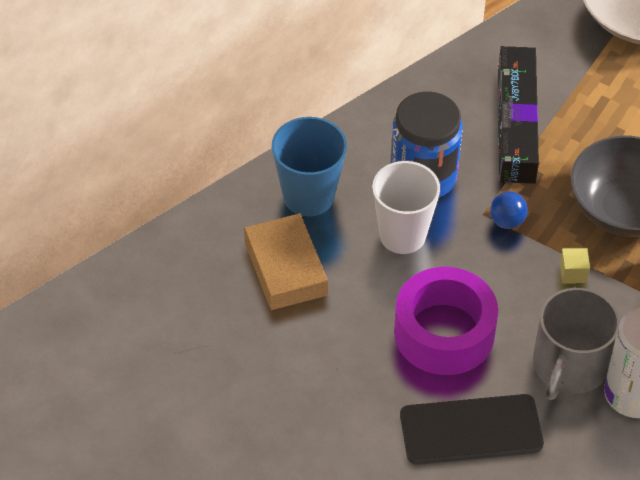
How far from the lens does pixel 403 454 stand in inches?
79.80

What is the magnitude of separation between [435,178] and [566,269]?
17.8cm

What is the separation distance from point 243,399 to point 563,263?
393 millimetres

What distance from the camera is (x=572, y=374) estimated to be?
6.711ft

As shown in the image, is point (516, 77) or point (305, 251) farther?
point (516, 77)

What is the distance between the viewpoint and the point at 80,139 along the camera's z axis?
2606mm

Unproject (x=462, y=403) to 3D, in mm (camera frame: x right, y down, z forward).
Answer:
(153, 175, 2056)

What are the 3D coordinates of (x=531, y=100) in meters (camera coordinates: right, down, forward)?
(0.250, -0.165, 2.275)

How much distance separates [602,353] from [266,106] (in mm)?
963

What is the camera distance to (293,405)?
206.2 cm

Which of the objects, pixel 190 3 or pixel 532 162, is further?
pixel 190 3

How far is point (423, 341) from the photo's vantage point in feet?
6.745

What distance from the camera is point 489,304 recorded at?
6.845 feet

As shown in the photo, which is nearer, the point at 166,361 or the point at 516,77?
the point at 166,361

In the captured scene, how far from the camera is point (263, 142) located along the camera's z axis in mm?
2911

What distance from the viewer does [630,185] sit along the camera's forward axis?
2.243 metres

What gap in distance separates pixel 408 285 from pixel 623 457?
11.65 inches
